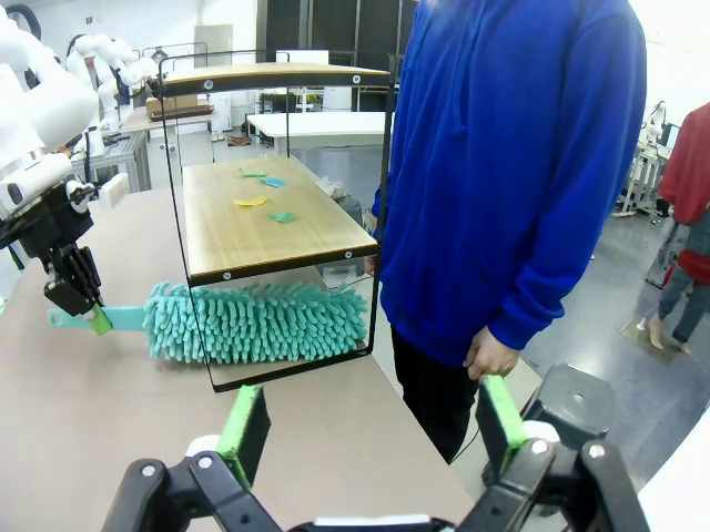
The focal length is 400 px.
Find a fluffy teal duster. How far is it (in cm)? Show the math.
Pixel: (261, 321)
Edges: (255, 284), (255, 362)
Size in pixels = 362 - 284 = 78 px
Real size ≈ 9.9 cm
Depth = focal length * real size / size in pixels = 400 * 9.9 / 78 = 50.8 cm
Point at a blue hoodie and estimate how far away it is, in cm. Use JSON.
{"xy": [510, 166], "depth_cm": 44.0}
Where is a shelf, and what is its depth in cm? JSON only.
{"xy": [227, 237], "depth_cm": 43.2}
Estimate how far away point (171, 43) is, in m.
4.628
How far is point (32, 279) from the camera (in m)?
0.614
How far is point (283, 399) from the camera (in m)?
0.445
